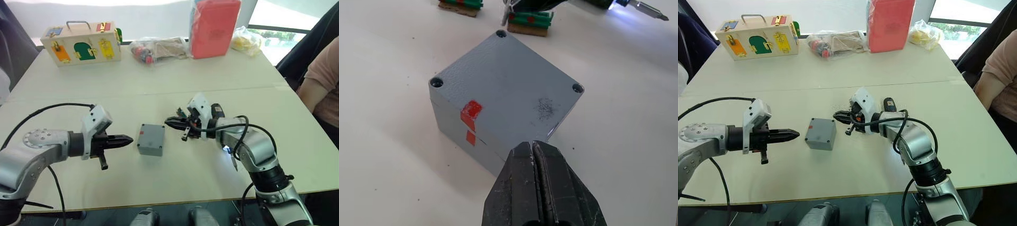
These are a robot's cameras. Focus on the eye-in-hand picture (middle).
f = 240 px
Query: Estimate the small grey plastic box at x=497, y=116's real width, not how big it looks in the image.
A) 4.6 cm
B) 7.7 cm
C) 2.7 cm
D) 1.6 cm
Result: B
Query: Where along the depth axis is the small grey plastic box at x=497, y=116, counting from the camera?
A) 13.9 cm
B) 2.2 cm
C) 7.5 cm
D) 4.1 cm
Result: A
